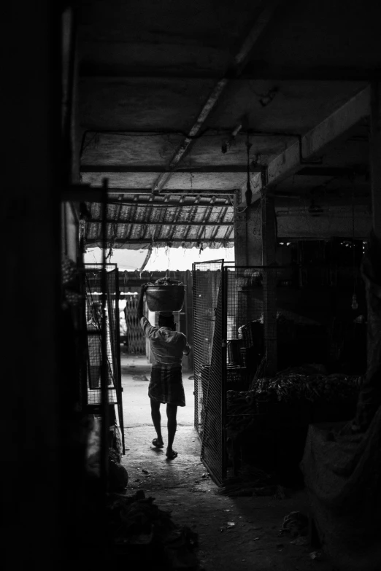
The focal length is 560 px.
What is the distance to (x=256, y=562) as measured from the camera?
4.82 meters

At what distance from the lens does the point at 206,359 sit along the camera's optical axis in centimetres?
865

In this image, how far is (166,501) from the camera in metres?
6.34

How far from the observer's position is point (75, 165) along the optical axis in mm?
4742

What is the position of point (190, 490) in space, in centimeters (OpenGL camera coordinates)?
(0, -245, -672)

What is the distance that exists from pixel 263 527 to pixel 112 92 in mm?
4620

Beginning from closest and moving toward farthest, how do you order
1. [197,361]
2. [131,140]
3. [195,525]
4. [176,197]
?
[195,525], [131,140], [197,361], [176,197]

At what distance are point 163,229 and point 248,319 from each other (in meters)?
4.41

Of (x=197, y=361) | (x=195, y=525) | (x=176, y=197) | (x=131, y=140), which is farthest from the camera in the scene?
(x=176, y=197)

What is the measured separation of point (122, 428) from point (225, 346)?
1.90 meters

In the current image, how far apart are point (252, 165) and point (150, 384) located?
12.1 feet

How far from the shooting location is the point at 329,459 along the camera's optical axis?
4.48 meters

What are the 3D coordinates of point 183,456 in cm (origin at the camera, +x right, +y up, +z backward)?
(-10, -246, -809)

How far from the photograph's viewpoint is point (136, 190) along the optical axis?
10312 millimetres

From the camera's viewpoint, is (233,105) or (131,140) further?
(131,140)

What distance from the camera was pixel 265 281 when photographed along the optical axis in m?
8.38

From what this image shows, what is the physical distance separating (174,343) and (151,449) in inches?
66.4

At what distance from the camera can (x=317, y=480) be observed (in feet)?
15.1

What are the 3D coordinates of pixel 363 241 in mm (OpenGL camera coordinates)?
(2663, 675, -8664)

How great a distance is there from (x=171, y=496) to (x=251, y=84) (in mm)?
4611

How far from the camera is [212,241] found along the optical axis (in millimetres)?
12828

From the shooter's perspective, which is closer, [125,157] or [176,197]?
[125,157]
